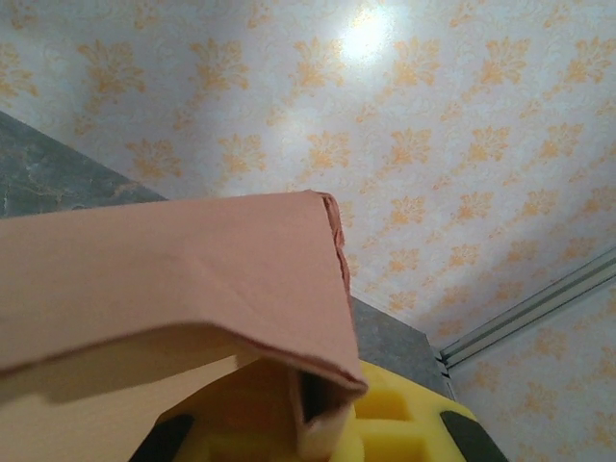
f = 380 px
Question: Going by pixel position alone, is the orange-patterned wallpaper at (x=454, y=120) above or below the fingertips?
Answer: above

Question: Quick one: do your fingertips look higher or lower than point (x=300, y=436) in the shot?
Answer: higher

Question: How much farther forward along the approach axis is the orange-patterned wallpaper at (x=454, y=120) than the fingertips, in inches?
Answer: 14.1

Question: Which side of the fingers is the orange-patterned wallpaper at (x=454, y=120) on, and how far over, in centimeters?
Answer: right by 15.8

